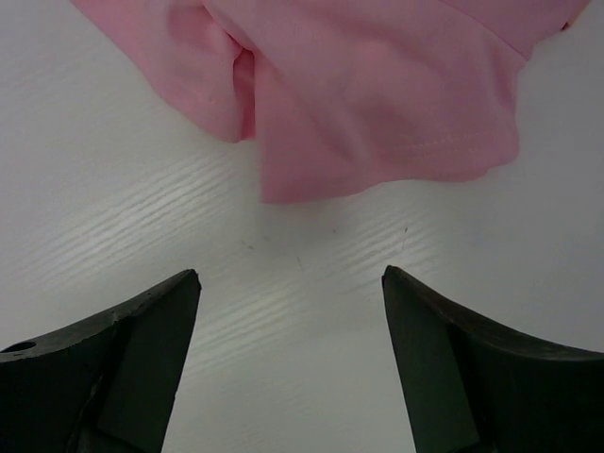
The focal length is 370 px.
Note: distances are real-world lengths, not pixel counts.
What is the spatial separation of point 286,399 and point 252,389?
23 millimetres

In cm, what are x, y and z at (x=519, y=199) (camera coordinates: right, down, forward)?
(12.7, -1.7, 21.8)

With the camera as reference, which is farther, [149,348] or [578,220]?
[578,220]

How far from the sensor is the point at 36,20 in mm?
185

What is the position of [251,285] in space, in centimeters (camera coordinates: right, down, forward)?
(-3.1, 3.3, 22.2)

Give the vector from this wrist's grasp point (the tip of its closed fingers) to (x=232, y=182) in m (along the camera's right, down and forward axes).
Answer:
(-0.034, -0.045, 0.058)

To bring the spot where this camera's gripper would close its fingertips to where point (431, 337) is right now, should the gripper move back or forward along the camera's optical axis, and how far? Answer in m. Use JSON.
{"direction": "back", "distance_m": 0.054}

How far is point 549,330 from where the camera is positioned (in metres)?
0.239

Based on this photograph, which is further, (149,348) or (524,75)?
(524,75)

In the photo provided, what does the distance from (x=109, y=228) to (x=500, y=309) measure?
24.0 centimetres

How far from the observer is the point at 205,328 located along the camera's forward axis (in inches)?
8.92

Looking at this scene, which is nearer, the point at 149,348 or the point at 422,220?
the point at 149,348

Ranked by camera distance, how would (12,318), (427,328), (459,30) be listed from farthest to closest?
(12,318) > (459,30) > (427,328)

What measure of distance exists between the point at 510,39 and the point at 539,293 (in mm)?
151

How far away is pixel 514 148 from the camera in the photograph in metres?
0.209

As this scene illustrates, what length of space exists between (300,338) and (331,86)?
148 millimetres

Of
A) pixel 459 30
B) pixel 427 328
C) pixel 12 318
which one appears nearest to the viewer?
pixel 427 328

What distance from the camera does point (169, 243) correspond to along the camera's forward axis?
21.3 centimetres

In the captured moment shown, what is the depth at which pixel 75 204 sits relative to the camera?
0.674ft

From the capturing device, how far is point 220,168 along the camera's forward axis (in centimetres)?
20.5

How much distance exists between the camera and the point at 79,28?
0.186m

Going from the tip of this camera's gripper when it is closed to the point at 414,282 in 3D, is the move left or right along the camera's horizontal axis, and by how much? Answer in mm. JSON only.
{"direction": "right", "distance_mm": 43}

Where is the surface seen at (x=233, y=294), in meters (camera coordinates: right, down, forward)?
(-0.042, 0.039, 0.222)

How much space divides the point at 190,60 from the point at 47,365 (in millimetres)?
169

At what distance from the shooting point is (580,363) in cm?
4.5

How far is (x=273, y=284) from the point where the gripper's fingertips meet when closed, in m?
0.075

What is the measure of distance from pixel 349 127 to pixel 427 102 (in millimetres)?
44
